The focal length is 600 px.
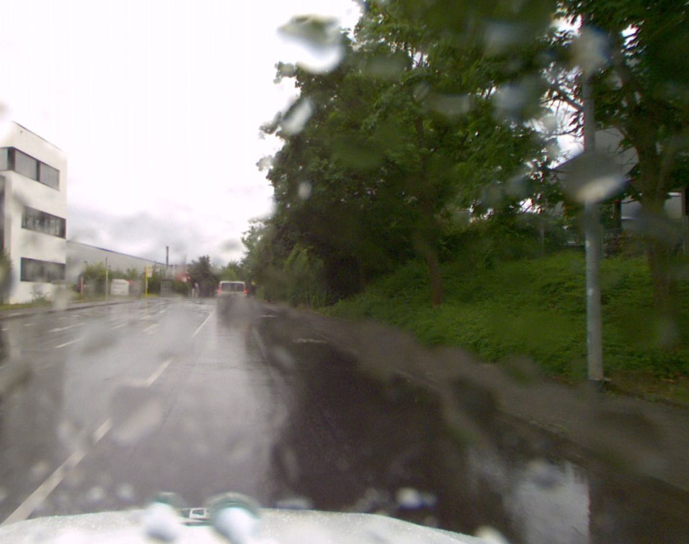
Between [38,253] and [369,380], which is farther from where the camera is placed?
[38,253]

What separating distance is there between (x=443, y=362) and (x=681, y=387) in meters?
4.19

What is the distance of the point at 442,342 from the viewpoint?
15.6m

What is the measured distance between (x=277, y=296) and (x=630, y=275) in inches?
1419

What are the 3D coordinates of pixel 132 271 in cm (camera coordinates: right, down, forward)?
(-2767, -18, 7359)

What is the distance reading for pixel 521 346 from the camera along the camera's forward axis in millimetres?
12047

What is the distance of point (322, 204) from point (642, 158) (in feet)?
51.1

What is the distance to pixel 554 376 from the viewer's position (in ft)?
35.1

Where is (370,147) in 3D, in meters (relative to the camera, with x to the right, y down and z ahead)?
(0.51, -3.20, 16.15)

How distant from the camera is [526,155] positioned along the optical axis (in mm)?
10126

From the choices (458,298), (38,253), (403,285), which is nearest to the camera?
(458,298)

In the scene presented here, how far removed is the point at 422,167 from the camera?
1890 cm

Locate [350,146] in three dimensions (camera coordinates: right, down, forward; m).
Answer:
(-0.01, -3.18, 15.82)

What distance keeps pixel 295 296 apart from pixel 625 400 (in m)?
31.2

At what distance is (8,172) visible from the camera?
120ft

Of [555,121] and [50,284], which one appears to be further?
[50,284]

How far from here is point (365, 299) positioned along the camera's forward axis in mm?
24860

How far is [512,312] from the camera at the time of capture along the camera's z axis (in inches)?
615

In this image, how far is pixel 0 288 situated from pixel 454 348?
3122 cm

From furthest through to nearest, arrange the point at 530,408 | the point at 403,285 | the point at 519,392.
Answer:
the point at 403,285 > the point at 519,392 > the point at 530,408

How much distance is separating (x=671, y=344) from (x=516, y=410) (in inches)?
137

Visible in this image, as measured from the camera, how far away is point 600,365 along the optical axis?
941 centimetres

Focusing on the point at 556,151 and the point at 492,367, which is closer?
the point at 556,151
